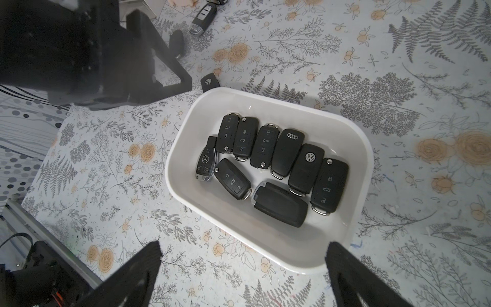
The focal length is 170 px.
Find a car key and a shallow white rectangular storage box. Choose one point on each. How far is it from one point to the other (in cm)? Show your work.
Car key: pixel (333, 173), depth: about 22.3 cm
Shallow white rectangular storage box: pixel (295, 247), depth: about 21.6 cm
Difference in the image plane: about 10.0 cm
Depth difference = 22.3 - 21.6 = 0.7 cm
Straight-line distance = sqrt(difference in the image plane^2 + depth difference^2) = sqrt(10.0^2 + 0.7^2) = 10.0 cm
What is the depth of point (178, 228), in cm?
29.5
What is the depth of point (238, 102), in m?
0.267
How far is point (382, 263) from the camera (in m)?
0.200
